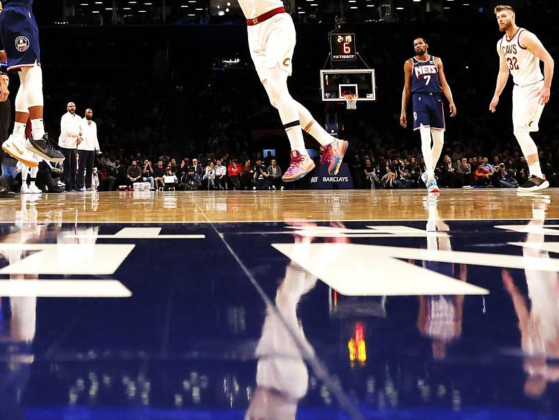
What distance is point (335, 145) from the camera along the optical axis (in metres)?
6.42

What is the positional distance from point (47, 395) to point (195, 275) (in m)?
0.93

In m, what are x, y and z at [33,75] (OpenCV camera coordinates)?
(-2.18, -1.21, 7.11)

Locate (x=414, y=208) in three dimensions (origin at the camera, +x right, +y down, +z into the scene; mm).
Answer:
(835, -9, 4772)

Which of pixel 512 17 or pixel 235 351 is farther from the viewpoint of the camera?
pixel 512 17

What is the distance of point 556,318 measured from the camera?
1.01m

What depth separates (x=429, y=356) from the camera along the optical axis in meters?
0.80

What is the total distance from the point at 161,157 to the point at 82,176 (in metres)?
10.1

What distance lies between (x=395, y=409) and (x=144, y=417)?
192 millimetres

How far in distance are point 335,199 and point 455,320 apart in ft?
19.1

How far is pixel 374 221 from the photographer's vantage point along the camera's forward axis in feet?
11.5

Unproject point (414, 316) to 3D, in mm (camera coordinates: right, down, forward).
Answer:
(184, 142, 1056)

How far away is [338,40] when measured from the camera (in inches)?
797

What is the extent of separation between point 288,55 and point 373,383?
233 inches

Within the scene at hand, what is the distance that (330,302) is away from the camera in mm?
1202

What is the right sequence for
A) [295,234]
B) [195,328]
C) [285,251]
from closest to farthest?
[195,328], [285,251], [295,234]

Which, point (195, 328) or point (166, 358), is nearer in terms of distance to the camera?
point (166, 358)

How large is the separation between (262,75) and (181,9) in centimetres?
2100

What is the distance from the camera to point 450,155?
22.3 metres

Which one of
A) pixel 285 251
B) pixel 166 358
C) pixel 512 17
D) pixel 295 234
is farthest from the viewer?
pixel 512 17

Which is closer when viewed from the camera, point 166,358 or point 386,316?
point 166,358

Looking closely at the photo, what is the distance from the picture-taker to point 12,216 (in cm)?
408

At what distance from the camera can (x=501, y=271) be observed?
5.19 feet
